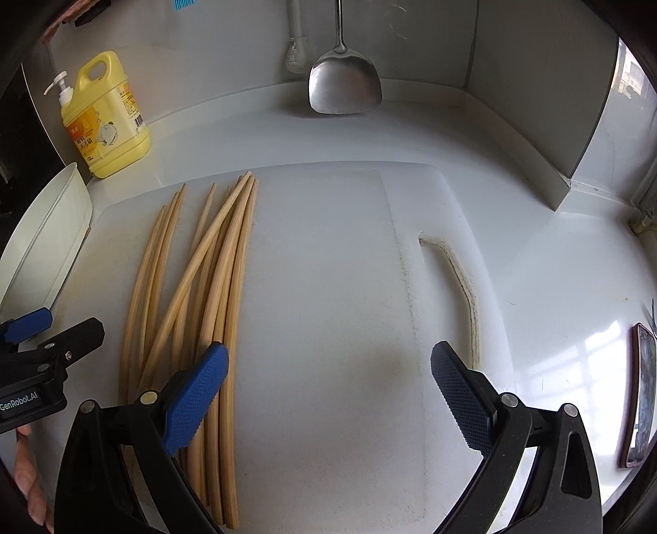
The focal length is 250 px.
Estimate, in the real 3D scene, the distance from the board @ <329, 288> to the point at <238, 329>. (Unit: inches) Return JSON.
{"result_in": 2.2}

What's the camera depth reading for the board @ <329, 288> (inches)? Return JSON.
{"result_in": 5.7}

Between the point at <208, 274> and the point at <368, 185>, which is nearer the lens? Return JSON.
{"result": "point at <208, 274>"}

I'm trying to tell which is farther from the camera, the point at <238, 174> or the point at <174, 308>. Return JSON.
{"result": "point at <238, 174>"}

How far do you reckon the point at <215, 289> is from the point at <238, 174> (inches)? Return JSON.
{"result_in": 5.1}

